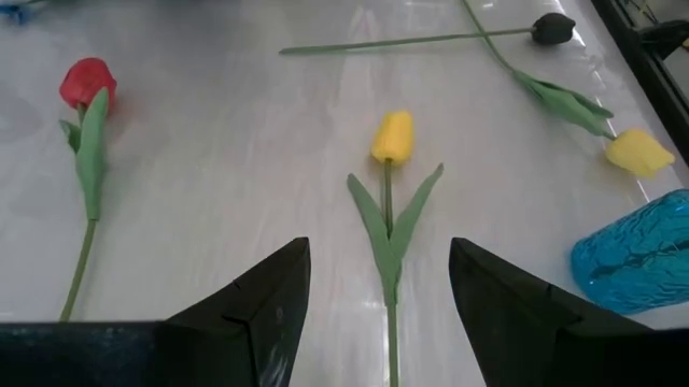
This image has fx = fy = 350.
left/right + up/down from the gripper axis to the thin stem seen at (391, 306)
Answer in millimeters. 19 mm to the right, 104 mm down
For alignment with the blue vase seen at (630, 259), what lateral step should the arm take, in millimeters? 172 mm to the right
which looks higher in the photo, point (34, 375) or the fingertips the fingertips
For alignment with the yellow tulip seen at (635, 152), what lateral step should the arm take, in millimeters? 244 mm to the right
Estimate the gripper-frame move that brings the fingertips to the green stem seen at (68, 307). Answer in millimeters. 191 mm to the left, 90 mm down, 84 mm forward
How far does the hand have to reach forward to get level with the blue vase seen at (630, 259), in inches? 3.9 in
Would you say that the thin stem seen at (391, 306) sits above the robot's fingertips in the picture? no
